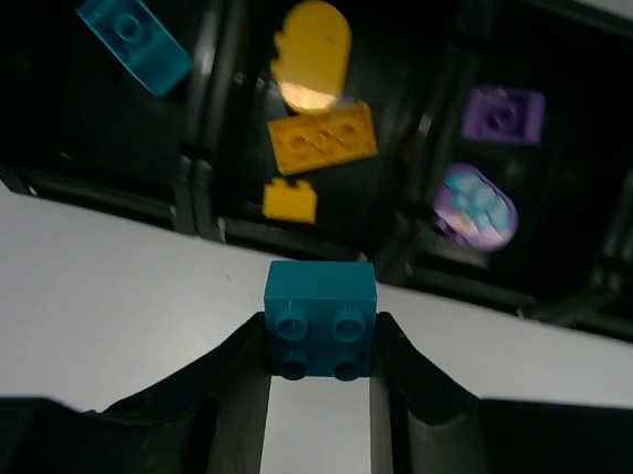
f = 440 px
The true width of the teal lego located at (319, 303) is 0.033 m.
